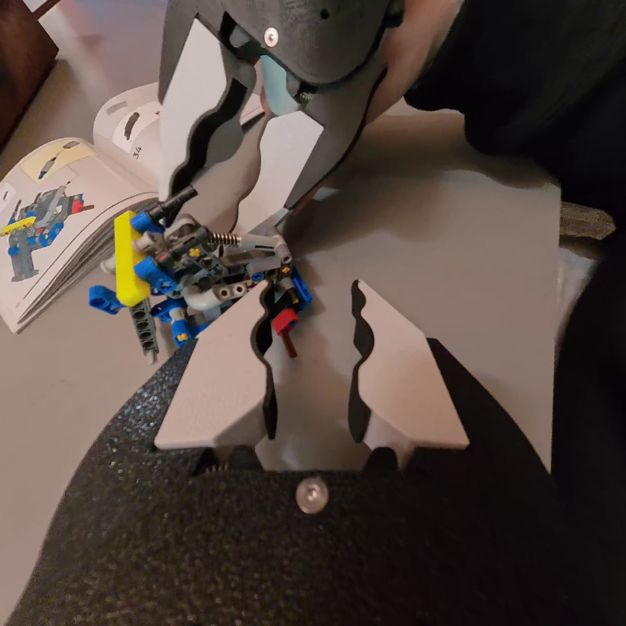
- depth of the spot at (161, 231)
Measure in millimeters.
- Maybe 125 millimeters.
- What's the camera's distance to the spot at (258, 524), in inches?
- 1.8 inches, roughly.
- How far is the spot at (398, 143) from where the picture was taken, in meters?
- The depth is 0.213 meters.
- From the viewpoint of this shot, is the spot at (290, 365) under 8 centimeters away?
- no
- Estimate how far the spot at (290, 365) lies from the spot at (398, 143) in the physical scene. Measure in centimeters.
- Roughly 19.3 centimeters.
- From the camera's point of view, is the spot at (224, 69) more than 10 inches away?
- no
